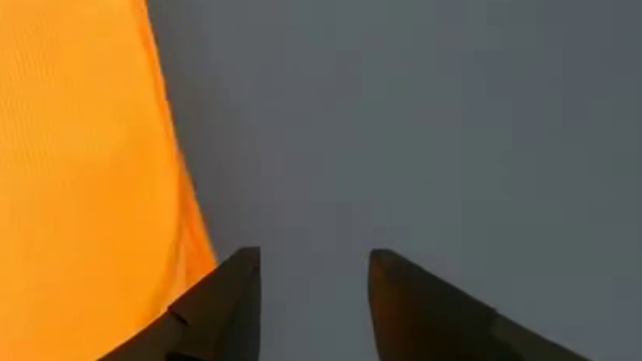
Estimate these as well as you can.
**I'd like the distance from the camera to point 539,13. A rough figure will do. Write numbers in words.**
twenty-six centimetres

**I'd like the distance from the camera to point 432,66. A rough figure will do. Write numbers in words.**
twenty-four centimetres

**I'd like the distance from the camera to point 636,344. A rough figure will do. Write numbers in words.**
twenty-four centimetres

**I'd like the distance from the camera to point 90,82. A rough figure will do. Write numbers in words.**
nineteen centimetres

**I'd like the distance from the camera to point 0,196. A rough figure will do. Write numbers in words.**
eighteen centimetres

